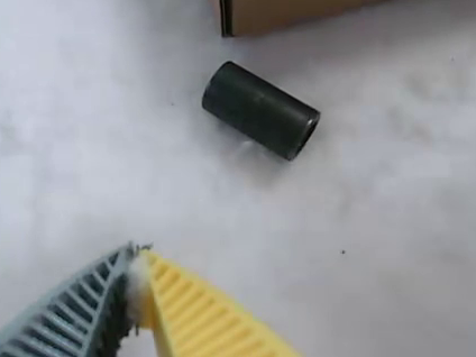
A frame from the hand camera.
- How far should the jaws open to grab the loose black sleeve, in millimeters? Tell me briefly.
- A gripper closing on the loose black sleeve needs an opening of about 19 millimetres.
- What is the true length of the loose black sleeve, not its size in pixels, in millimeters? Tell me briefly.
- The estimated length of the loose black sleeve is 38 millimetres.
